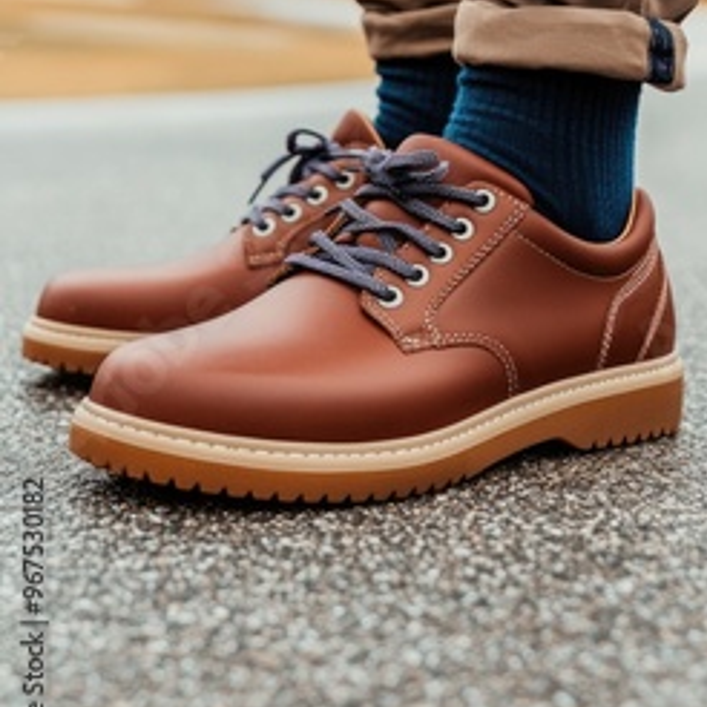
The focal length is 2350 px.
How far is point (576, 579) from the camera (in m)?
0.978
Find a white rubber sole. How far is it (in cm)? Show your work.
Pixel: (392, 458)
Edge pixels: (81, 458), (679, 412)
Size in the image = √((679 - 81)² + (458 - 412)²) = 600 px
Physical size ≈ 27.5 cm
Depth = focal length × physical size / size in the image = 2350 × 27.5 / 600 = 107.7 cm
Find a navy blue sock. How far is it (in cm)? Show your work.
Pixel: (556, 139)
Edge pixels: (461, 73), (630, 193)
Size in the image = √((630 - 461)² + (193 - 73)²) = 207 px
Physical size ≈ 10.3 cm
Depth = focal length × physical size / size in the image = 2350 × 10.3 / 207 = 116.9 cm
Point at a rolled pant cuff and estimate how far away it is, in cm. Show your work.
Pixel: (573, 41)
Edge pixels: (458, 30), (685, 53)
Size in the image = √((685 - 458)² + (53 - 30)²) = 228 px
Physical size ≈ 11.0 cm
Depth = focal length × physical size / size in the image = 2350 × 11.0 / 228 = 113.4 cm
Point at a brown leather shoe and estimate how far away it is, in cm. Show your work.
Pixel: (403, 349)
Edge pixels: (70, 441), (668, 285)
Size in the image = √((668 - 70)² + (441 - 285)²) = 618 px
Physical size ≈ 29.3 cm
Depth = focal length × physical size / size in the image = 2350 × 29.3 / 618 = 111.4 cm
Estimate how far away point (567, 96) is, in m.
1.155
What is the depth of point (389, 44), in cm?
138.3
